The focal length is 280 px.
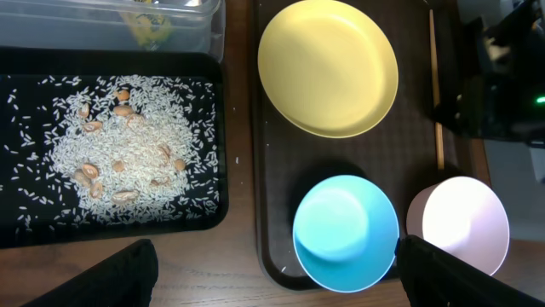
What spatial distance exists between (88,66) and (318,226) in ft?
1.01

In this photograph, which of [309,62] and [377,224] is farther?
[309,62]

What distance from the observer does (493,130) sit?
0.28m

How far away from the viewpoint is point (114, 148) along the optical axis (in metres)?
0.30

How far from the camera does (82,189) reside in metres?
0.29

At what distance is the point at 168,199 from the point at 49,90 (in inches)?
6.78

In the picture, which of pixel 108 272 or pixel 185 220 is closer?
pixel 108 272

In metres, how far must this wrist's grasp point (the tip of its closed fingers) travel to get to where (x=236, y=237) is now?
0.23

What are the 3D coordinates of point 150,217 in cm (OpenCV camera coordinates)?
(-13.3, 6.8, 29.5)

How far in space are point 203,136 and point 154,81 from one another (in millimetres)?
85

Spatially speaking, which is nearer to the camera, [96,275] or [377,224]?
[96,275]

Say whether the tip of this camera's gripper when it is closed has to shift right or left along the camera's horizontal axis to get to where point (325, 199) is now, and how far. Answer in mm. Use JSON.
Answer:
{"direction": "right", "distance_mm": 61}

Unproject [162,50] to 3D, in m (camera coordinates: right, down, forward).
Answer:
(-0.117, -0.107, 0.287)

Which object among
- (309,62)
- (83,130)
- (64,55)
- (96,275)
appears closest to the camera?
(96,275)

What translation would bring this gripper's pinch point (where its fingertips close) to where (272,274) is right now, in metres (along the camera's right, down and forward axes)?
(-0.002, 0.100, 0.213)

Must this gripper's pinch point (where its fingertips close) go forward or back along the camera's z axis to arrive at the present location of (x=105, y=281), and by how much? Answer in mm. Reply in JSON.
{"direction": "back", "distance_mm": 24}

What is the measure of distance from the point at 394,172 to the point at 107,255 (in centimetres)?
34.7

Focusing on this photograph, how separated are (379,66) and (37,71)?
1.316 ft

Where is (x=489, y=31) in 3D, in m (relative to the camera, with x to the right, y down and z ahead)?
(0.236, -0.134, 0.302)

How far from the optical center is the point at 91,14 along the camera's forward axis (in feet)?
0.78

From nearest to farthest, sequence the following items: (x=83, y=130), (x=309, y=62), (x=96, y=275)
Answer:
(x=96, y=275) < (x=83, y=130) < (x=309, y=62)

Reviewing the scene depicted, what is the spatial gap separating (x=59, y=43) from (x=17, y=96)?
7.7 cm

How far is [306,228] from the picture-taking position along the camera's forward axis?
317 mm

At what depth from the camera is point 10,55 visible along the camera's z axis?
0.27 metres

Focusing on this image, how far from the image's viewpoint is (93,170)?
290 mm

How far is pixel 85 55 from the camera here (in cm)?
27.6

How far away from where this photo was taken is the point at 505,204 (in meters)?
0.37
